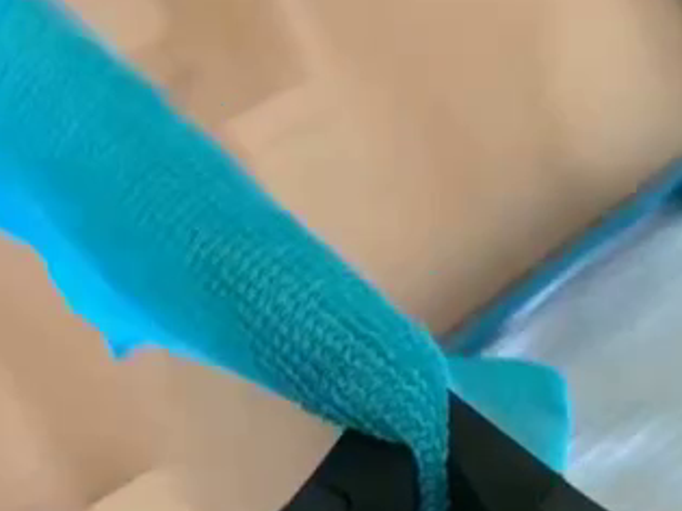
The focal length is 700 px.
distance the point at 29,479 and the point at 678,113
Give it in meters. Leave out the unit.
0.357
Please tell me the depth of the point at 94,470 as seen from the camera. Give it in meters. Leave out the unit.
0.310
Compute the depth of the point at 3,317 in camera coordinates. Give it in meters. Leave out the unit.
0.309
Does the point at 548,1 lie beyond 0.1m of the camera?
Yes.
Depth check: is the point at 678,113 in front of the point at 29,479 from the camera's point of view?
No.
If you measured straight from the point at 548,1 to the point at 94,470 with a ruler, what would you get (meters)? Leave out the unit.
0.309
